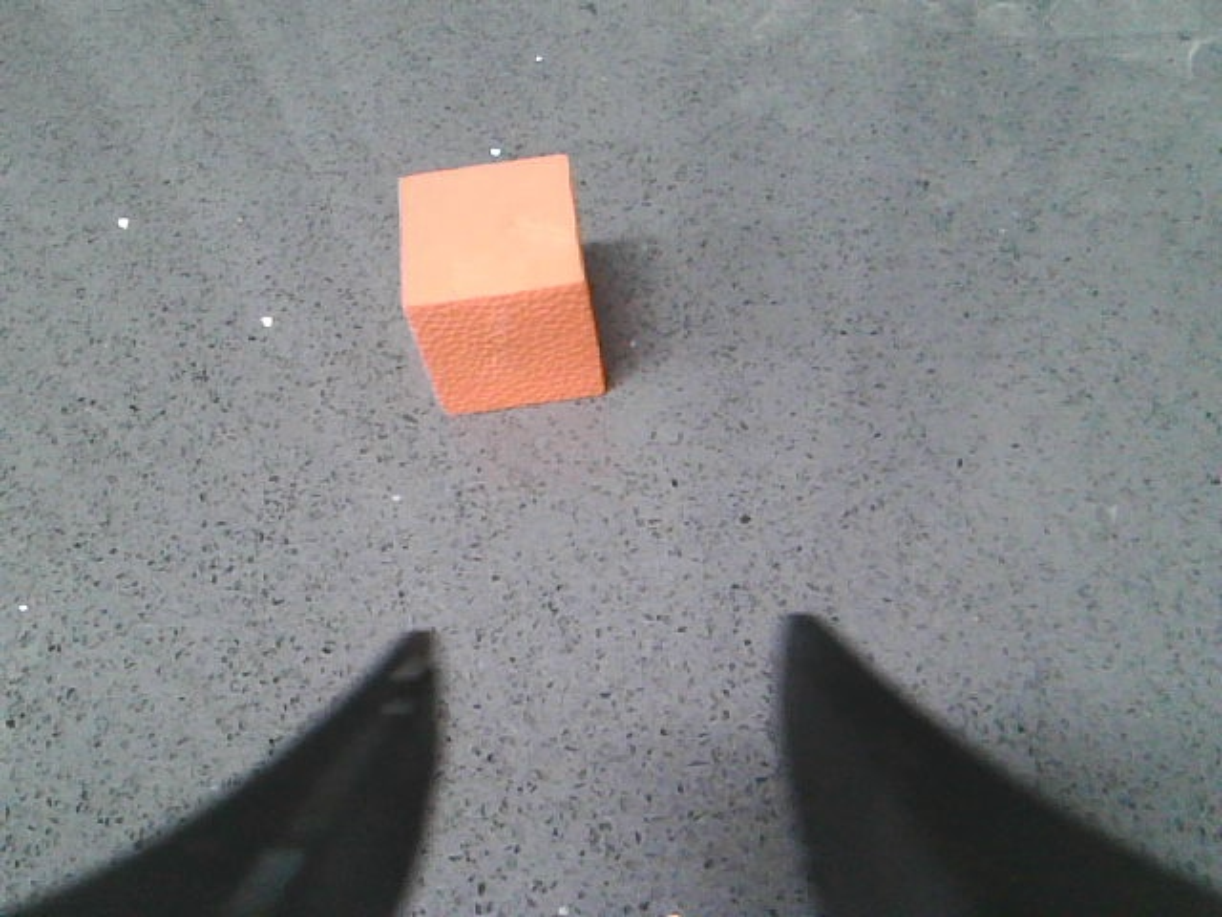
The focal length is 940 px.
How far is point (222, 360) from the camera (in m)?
0.365
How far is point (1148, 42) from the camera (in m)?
0.431
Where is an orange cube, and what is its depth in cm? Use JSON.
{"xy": [499, 310], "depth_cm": 29.8}
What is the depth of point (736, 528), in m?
0.306
